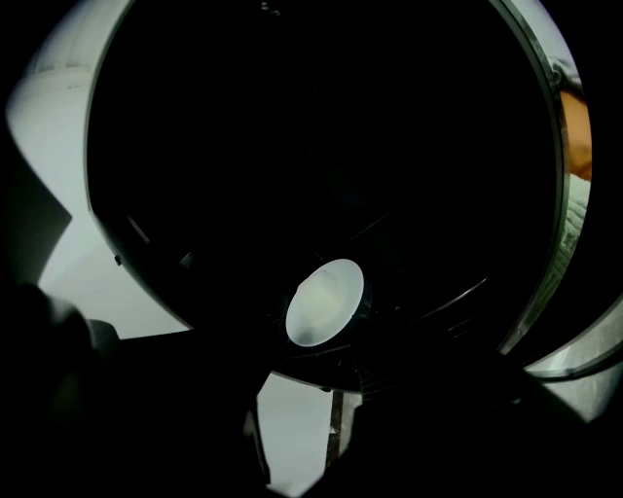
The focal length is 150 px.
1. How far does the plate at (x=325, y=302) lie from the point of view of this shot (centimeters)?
About 19.8 cm.
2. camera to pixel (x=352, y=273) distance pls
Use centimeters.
About 20.9 cm from the camera.
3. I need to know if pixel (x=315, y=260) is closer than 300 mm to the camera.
No
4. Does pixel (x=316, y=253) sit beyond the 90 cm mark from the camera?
No
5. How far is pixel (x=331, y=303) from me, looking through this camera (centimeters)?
Estimated at 19.3 cm.
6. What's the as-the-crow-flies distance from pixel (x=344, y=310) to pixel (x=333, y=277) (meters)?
0.058 m
